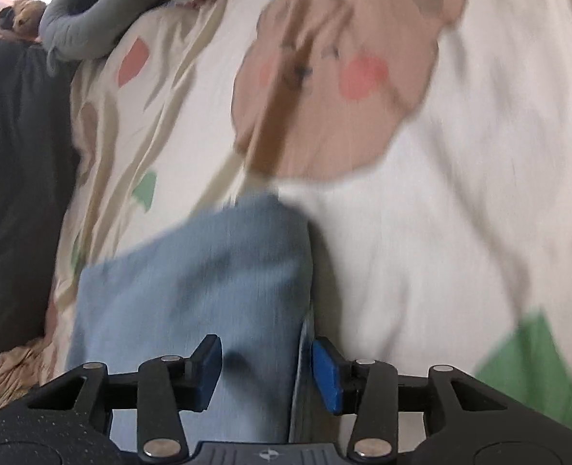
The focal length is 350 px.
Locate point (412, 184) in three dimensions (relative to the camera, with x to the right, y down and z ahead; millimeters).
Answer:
(62, -24, 169)

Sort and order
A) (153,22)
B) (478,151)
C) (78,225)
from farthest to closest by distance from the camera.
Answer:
(78,225) > (153,22) > (478,151)

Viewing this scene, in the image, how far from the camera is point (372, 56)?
20.8 centimetres

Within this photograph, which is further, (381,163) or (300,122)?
(300,122)

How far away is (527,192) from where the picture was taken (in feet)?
0.423

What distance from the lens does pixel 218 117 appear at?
30.8 centimetres

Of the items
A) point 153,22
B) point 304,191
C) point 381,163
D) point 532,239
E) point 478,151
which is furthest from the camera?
point 153,22

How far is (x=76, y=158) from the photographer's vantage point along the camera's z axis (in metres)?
0.590

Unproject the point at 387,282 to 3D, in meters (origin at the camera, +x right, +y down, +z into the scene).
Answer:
(0.048, 0.023, 0.165)

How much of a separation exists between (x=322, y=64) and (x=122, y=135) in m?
0.331

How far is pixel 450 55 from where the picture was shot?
0.171 meters

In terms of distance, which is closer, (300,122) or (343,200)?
(343,200)

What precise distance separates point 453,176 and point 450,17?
10.9 centimetres

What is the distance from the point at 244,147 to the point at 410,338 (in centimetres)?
18.1

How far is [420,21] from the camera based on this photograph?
0.621 feet

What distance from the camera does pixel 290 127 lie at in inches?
9.48

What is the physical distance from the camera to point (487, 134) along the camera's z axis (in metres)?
0.148

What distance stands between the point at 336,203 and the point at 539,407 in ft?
0.476

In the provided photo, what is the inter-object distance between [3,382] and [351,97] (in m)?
0.754

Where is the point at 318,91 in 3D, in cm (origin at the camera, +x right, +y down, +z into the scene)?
(2.3, -9.5, 23.1)

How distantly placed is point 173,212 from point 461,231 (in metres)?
0.247

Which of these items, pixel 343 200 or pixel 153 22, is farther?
pixel 153 22

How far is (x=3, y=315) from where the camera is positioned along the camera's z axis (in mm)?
548
